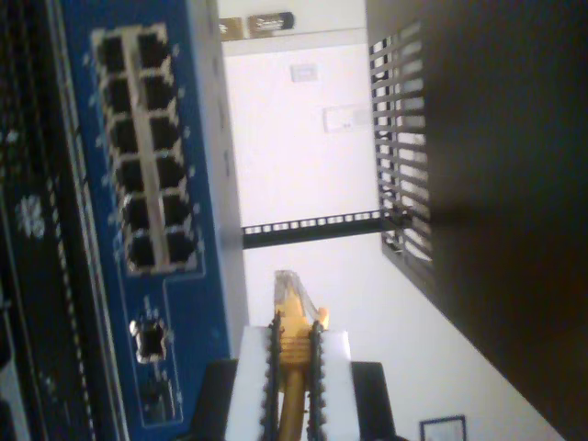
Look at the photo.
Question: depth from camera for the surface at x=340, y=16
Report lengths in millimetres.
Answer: 3512 mm.

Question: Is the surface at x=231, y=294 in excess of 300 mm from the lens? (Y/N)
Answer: N.

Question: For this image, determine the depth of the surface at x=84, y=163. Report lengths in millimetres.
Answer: Looks like 203 mm.

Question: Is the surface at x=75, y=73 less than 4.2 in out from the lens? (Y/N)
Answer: N.

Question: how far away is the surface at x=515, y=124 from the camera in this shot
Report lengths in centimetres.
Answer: The surface at x=515, y=124 sits about 29.5 cm away.

